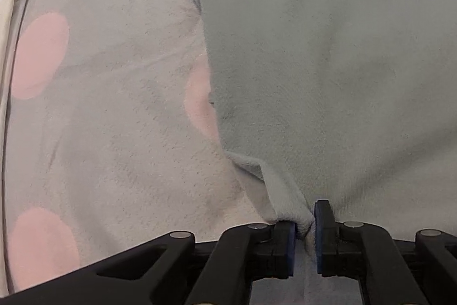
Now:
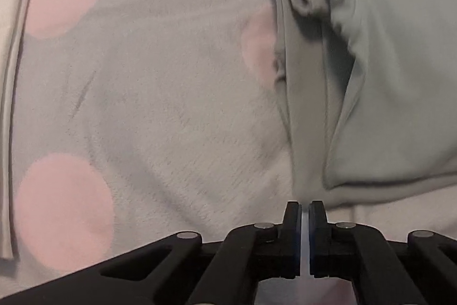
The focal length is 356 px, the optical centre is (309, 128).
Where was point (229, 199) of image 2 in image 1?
hidden
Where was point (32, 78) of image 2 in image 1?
[17, 137]
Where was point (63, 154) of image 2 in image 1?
[41, 208]
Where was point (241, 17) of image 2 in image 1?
[187, 62]
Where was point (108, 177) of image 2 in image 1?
[75, 231]
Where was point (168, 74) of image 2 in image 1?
[120, 130]
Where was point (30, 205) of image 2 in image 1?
[20, 253]
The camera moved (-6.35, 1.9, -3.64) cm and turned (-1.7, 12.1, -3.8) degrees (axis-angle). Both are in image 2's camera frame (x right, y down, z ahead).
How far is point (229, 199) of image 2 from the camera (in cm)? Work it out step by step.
Same point in image 1: hidden, so can't triangulate
Depth by eye ≈ 18.6 cm
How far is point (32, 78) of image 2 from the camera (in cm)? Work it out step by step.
Same point in image 1: (17, 137)
Lens distortion: too large to triangulate
Depth by eye ≈ 17.9 cm
